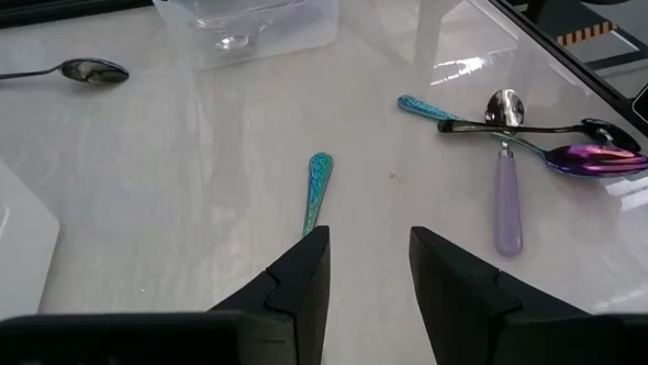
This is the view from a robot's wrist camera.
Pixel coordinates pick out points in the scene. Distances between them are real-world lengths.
Prompt: Please compute the straight-line distance between point (612,289) and point (639,247).
Response: 4.7cm.

Prompt: Is distance camera to point (565,56) smaller than 30cm?
Response: No.

Prompt: Tell me the distance from the viewpoint to point (612,289).
Response: 24.1cm.

Prompt: How far away does point (639,247) sit from the point where this was shot?
Response: 25.7cm.

Prompt: Relative to the camera, is point (28,227) nearer than point (43,327)?
Response: No.

